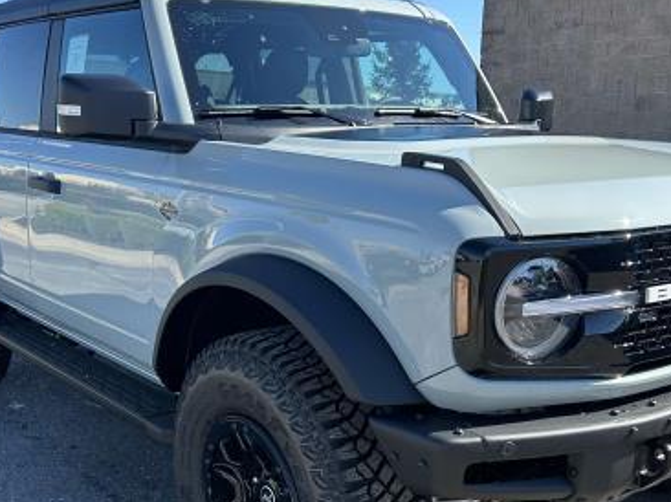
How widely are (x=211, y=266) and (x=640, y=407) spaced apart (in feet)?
4.35

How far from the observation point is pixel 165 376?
10.4 feet

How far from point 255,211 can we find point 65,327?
167 centimetres

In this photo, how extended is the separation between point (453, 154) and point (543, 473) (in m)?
0.93

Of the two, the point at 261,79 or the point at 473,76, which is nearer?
the point at 261,79

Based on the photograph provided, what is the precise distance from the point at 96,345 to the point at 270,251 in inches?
55.1

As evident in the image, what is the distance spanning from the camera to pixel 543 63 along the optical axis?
12.2 meters

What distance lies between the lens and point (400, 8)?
166 inches

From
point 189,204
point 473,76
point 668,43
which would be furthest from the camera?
point 668,43

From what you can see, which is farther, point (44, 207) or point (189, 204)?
point (44, 207)

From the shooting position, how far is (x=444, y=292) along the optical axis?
2123 mm

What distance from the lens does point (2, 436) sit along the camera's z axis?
4424 mm

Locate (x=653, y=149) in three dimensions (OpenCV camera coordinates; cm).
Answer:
(110, -35, 316)

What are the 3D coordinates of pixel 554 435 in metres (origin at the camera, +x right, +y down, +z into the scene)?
(0.51, 0.43, 2.09)

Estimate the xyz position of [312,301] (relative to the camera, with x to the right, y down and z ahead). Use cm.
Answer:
(-6, 13, 237)

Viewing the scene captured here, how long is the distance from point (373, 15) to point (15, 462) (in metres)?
2.55

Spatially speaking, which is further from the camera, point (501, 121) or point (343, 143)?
point (501, 121)

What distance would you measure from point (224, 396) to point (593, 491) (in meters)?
1.07

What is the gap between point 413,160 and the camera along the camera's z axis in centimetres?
233

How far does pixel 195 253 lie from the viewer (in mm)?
2914

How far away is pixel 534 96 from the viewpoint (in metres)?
4.39

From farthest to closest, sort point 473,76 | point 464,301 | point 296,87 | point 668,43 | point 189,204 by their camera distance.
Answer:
point 668,43 → point 473,76 → point 296,87 → point 189,204 → point 464,301

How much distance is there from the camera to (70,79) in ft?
9.65
